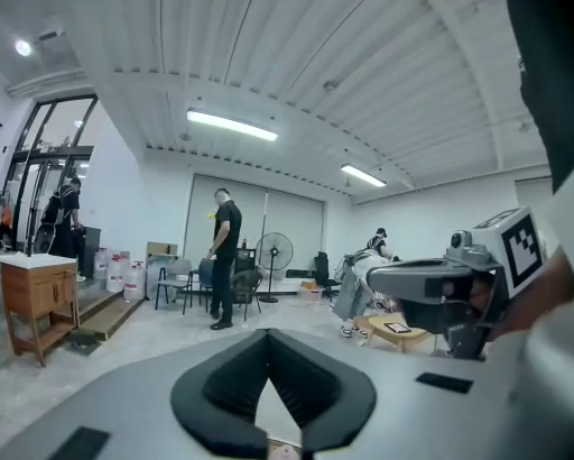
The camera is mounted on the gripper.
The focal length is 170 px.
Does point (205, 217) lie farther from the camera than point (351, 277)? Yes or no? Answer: Yes.
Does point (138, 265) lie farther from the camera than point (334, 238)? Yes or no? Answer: No.
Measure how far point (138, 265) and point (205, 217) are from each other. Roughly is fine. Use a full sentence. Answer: As the crow flies, point (138, 265) to point (205, 217) is 166 centimetres.
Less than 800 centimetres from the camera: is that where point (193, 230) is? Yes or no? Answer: Yes.
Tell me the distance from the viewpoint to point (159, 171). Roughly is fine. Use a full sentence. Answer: From where the picture was taken, point (159, 171) is about 277 centimetres away.
